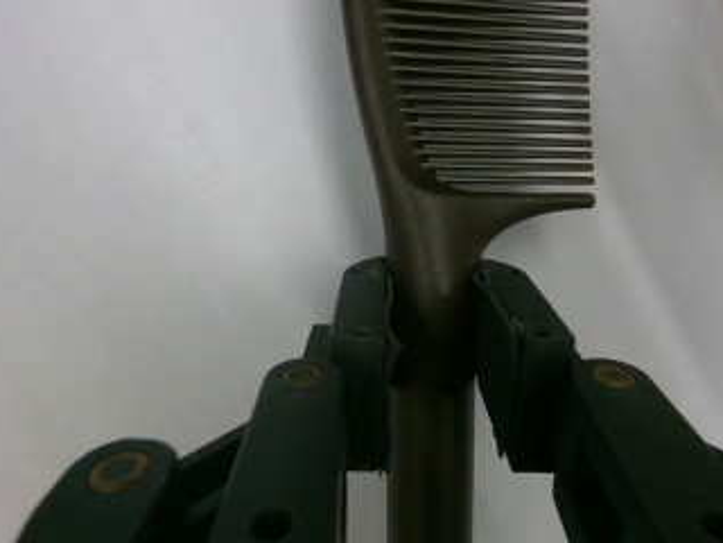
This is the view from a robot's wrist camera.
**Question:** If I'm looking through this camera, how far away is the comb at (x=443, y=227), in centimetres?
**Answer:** 8.2 centimetres

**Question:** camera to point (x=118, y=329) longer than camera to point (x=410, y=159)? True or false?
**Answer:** true

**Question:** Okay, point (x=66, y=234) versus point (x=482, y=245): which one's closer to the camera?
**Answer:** point (x=482, y=245)

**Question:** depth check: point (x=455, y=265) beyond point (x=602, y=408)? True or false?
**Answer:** true

